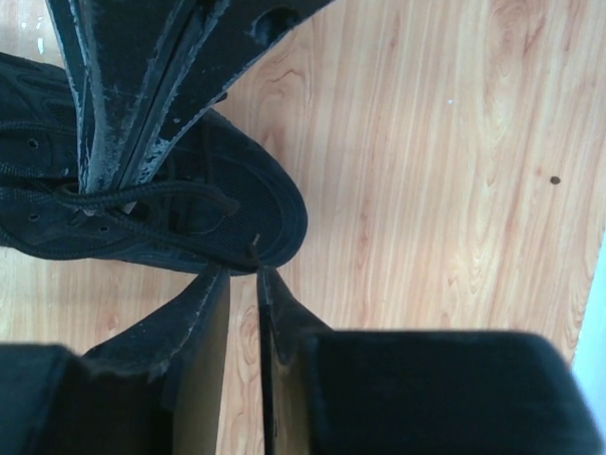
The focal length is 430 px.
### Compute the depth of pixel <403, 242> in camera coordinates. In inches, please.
13.9 inches

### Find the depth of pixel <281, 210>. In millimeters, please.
244 millimeters

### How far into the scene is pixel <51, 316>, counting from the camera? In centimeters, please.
26.1 centimeters

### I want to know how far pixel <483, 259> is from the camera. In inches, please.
15.3 inches

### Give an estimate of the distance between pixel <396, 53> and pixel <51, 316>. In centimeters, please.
30.0 centimeters

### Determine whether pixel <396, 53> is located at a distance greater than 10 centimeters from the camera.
yep

